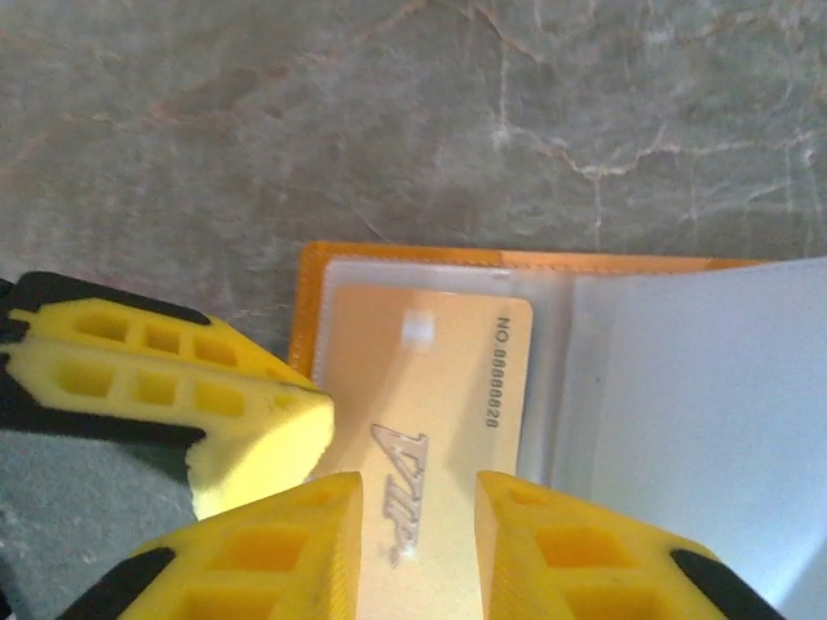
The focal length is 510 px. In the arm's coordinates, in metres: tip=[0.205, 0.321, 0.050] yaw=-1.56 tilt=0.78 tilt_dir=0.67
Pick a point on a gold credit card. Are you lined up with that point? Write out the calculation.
Gold credit card: at (433, 375)
Where the gripper would land, going straight down: (473, 475)
Gap right in the image ≈ -0.010 m
Gap up in the image ≈ 0.022 m
Image right, in the arm's axes = (cos(yaw), sin(yaw)) = (cos(-1.56), sin(-1.56)) = (0.011, -1.000)
Image up, in the arm's axes = (-sin(yaw), cos(yaw)) = (1.000, 0.011)
Move = gap right * image right + gap up * image up = -0.010 * (0.011, -1.000) + 0.022 * (1.000, 0.011) = (0.022, 0.010) m
Goal = tip + move = (0.205, 0.321) + (0.022, 0.010) = (0.227, 0.331) m
Length of the move = sqrt(0.022^2 + 0.010^2) = 0.024 m
Lined up (within 0.02 m)? 0.024 >= 0.02, so no
